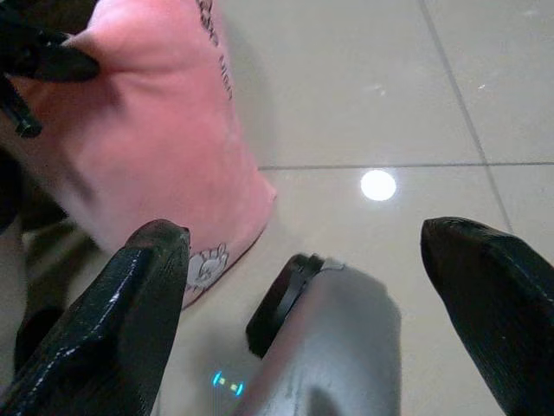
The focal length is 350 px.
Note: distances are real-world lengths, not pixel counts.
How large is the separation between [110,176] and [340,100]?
18.43 inches

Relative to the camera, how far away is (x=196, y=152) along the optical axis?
342 millimetres

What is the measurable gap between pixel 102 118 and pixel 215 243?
199 mm

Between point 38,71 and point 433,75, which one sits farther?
point 433,75

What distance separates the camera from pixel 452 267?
86mm

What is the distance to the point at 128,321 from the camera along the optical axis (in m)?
0.062

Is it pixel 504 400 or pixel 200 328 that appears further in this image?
pixel 200 328

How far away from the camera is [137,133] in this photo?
29.1 centimetres

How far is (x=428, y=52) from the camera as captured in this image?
723 millimetres

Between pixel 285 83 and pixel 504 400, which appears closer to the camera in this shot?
pixel 504 400

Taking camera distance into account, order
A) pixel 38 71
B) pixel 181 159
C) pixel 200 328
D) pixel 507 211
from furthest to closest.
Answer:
pixel 507 211 → pixel 200 328 → pixel 181 159 → pixel 38 71

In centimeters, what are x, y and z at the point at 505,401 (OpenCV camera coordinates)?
(4.5, 3.9, 7.0)

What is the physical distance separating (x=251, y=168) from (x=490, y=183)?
41.0 cm

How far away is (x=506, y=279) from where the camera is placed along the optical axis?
0.215 ft

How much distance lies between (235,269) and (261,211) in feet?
0.292

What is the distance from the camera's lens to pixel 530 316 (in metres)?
0.062

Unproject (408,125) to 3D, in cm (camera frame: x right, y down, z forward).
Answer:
(23.6, -14.4, 63.1)

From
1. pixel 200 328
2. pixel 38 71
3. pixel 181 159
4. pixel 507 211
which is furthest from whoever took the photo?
pixel 507 211

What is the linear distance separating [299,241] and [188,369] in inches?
8.81

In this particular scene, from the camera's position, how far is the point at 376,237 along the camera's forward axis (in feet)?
1.735

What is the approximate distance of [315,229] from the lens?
0.529m

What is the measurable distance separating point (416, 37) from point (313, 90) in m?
0.283

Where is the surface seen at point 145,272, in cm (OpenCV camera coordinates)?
(-2.5, 1.3, 6.8)
